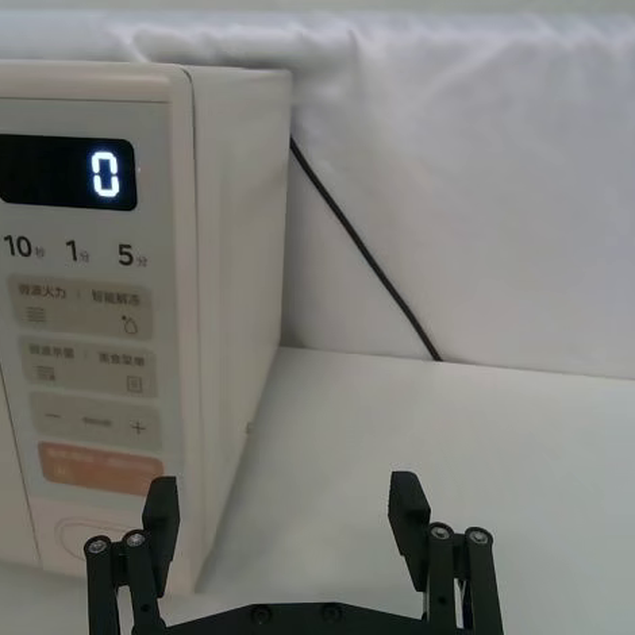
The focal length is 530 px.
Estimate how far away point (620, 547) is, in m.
0.31
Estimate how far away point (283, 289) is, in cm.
50.5
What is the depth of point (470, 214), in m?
0.44
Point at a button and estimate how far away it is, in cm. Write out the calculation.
Position in the image: (65, 418)
Edges: (32, 411), (159, 430)
Size in the image = √((159 − 32)² + (430 − 411)²) = 128 px
Physical size ≈ 5.5 cm
Distance from the camera = focal length × physical size / size in the image = 530 × 5.5 / 128 = 22.8 cm
